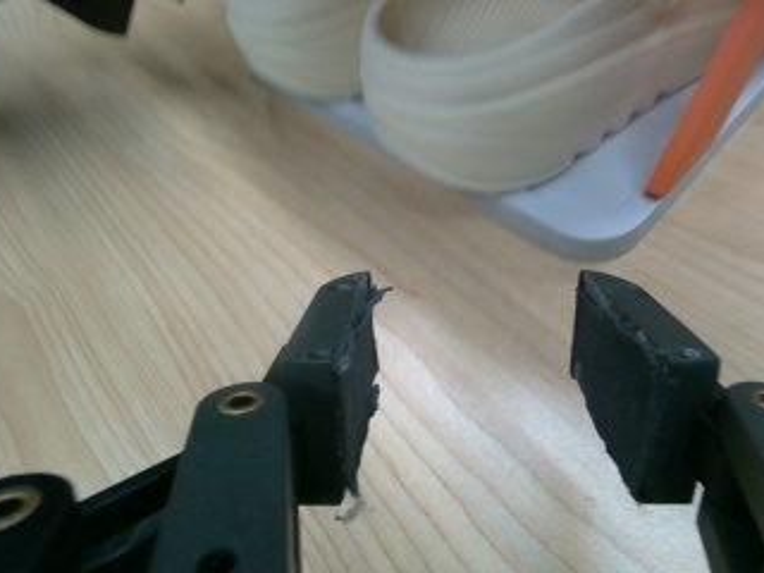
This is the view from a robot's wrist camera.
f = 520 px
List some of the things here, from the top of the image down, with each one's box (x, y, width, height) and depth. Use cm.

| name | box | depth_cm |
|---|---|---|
| beige shoe | [361, 0, 379, 193] | 16.2 |
| beige shoe | [227, 0, 143, 100] | 21.9 |

